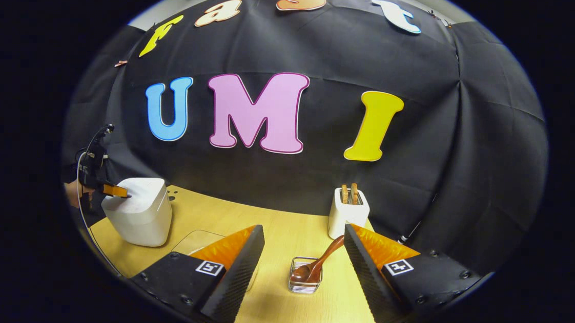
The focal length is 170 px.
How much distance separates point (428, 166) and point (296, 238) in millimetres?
626

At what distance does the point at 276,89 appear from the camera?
0.487 meters

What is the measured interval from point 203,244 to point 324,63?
80.8 centimetres

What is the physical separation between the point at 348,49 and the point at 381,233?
92.3 centimetres

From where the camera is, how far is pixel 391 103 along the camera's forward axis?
1.508 feet

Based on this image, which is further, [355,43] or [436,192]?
[436,192]

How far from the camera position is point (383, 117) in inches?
19.18

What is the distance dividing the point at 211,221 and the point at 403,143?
0.851 m

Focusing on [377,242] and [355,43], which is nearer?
[377,242]

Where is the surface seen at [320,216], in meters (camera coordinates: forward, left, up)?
(0.708, -0.146, -0.290)

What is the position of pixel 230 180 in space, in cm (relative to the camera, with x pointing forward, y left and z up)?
(69.3, 25.1, -9.5)

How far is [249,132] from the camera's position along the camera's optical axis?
560 mm

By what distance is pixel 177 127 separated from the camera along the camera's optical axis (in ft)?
1.880

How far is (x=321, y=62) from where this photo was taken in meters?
0.440

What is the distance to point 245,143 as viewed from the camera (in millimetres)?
581

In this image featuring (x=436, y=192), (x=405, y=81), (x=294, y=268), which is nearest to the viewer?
(x=294, y=268)

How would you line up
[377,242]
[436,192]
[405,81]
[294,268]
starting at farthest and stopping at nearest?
[436,192] → [405,81] → [294,268] → [377,242]

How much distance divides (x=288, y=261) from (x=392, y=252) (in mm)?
457

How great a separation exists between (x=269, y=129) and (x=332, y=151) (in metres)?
0.239

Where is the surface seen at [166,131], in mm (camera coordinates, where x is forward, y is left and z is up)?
(584, 551, 149)

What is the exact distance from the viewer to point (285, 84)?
479mm

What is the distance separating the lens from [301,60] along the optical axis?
1.457 ft

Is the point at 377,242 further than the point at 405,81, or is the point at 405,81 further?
the point at 405,81
